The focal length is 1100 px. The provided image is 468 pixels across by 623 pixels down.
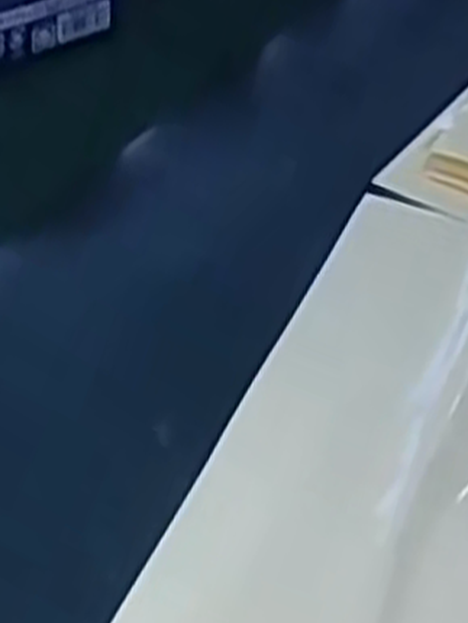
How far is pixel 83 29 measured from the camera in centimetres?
47.8

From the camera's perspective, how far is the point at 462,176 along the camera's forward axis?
16.47 inches

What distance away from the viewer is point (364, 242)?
0.430m

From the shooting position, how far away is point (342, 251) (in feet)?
1.429

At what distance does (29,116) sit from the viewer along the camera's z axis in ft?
1.609

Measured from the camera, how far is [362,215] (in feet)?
1.390

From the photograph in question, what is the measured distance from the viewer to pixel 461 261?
1.375 ft
